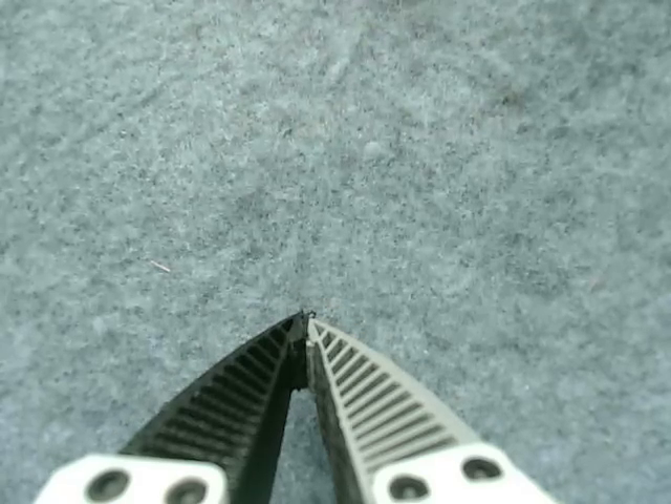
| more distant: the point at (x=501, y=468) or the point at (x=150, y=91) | the point at (x=150, y=91) |
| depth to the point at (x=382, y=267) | 13 centimetres |
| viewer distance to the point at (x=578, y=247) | 13 centimetres |
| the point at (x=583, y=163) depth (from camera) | 13 centimetres |
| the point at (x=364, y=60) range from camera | 14 centimetres |
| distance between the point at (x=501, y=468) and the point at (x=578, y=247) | 8 centimetres |
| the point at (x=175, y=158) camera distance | 14 centimetres |
